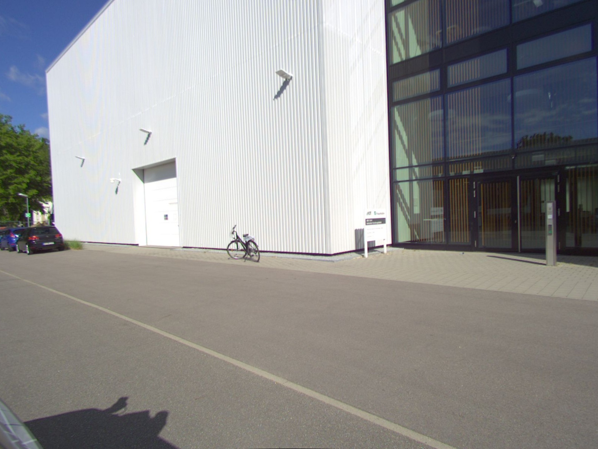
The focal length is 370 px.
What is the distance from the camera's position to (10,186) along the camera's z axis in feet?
144

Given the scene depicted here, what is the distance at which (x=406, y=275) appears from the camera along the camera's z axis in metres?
8.50

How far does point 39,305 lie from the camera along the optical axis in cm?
721

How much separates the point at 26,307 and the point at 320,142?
339 inches

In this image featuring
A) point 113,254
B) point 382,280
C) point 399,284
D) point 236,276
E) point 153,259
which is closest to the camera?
point 399,284

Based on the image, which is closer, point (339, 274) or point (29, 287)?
point (339, 274)

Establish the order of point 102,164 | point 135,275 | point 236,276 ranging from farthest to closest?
1. point 102,164
2. point 135,275
3. point 236,276

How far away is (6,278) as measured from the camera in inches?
467

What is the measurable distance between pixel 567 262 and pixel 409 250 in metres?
5.05

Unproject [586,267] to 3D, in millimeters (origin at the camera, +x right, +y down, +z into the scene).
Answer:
(6457, 941, 8438)

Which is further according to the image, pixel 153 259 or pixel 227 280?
pixel 153 259

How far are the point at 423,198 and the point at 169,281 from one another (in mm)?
11702

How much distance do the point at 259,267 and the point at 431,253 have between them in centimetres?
575

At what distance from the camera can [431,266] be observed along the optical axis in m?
9.44

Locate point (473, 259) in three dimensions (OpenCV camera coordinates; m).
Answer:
(4.87, 0.96, 10.44)

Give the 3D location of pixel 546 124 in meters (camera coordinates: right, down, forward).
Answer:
(7.24, -2.86, 10.97)

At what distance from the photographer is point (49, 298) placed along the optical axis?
8.03m

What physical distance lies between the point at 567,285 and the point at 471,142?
6784 millimetres

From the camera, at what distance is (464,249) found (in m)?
12.7

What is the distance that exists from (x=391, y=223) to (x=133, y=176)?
15.1 metres

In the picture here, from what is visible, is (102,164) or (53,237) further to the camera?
(102,164)

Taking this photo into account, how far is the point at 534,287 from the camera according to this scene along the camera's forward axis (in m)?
6.61

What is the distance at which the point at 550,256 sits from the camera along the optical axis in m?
10.6
